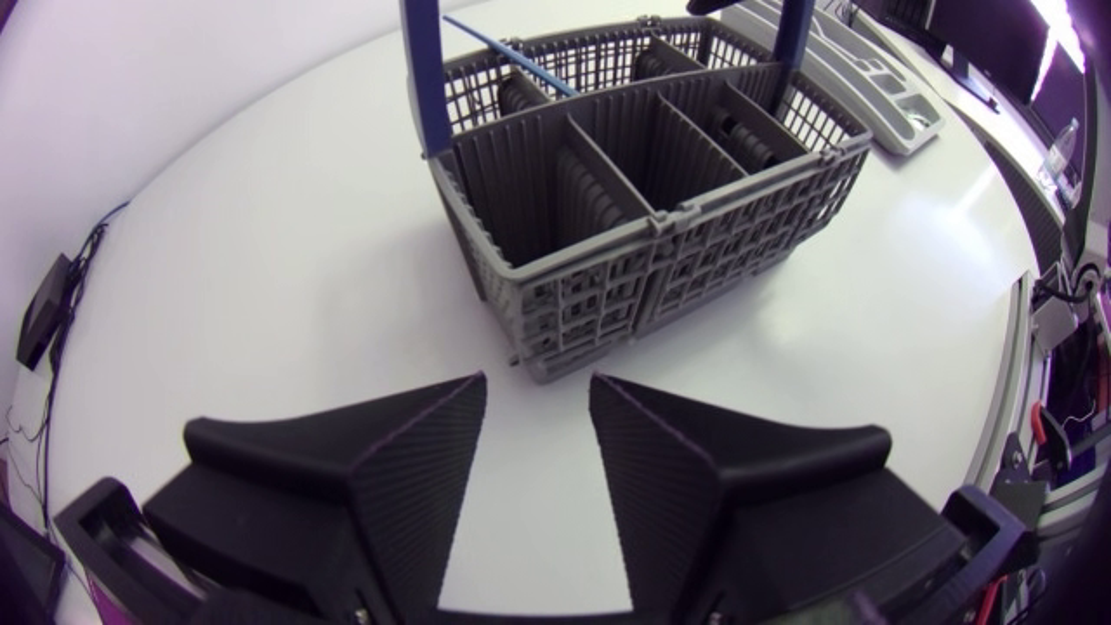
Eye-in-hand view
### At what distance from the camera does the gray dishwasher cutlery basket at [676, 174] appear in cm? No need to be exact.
20 cm

